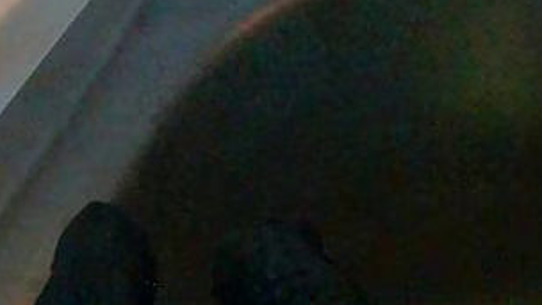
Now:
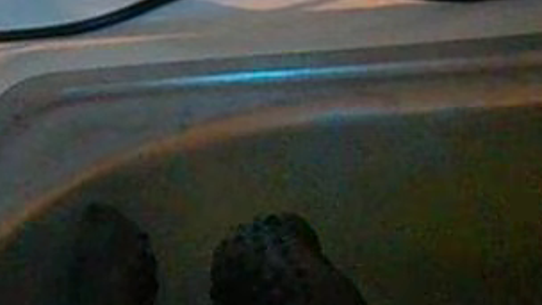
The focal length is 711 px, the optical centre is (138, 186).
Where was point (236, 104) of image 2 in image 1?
out of view
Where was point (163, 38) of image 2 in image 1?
out of view
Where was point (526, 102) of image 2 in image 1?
out of view
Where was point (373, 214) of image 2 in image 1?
out of view
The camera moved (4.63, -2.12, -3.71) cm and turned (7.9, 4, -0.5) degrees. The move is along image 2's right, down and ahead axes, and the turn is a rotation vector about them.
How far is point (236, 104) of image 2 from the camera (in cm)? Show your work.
Same point in image 1: out of view, so can't triangulate
Estimated depth ≈ 25.3 cm
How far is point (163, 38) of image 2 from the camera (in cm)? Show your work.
Same point in image 1: out of view, so can't triangulate
Estimated depth ≈ 31.5 cm
